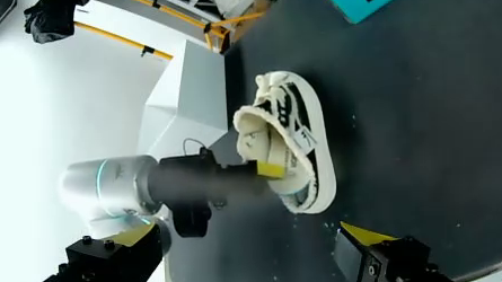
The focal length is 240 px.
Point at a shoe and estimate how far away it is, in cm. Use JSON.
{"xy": [282, 130], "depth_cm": 31.3}
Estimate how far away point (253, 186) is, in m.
0.326
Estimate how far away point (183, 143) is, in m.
0.626
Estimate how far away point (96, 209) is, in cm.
31.8
